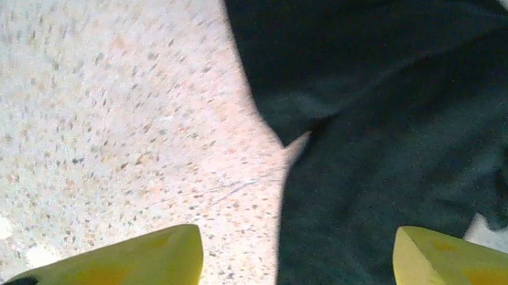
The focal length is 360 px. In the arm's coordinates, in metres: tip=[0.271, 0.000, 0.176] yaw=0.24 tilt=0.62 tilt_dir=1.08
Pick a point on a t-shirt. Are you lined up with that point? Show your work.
T-shirt: at (403, 96)
Going straight down, the gripper lands at: (196, 156)
Offset right in the image ≈ 0.127 m
Offset up in the image ≈ 0.042 m
Image right, in the arm's axes = (cos(yaw), sin(yaw)) = (cos(0.24), sin(0.24)) = (0.971, 0.238)
Image up, in the arm's axes = (-sin(yaw), cos(yaw)) = (-0.238, 0.971)
Move = offset right * image right + offset up * image up = 0.127 * (0.971, 0.238) + 0.042 * (-0.238, 0.971) = (0.113, 0.071) m
Target = tip + move = (0.271, 0.000) + (0.113, 0.071) = (0.384, 0.071) m
Distance to move = sqrt(0.113^2 + 0.071^2) = 0.133 m
Lined up (within 0.02 m)? 0.133 >= 0.02, so no
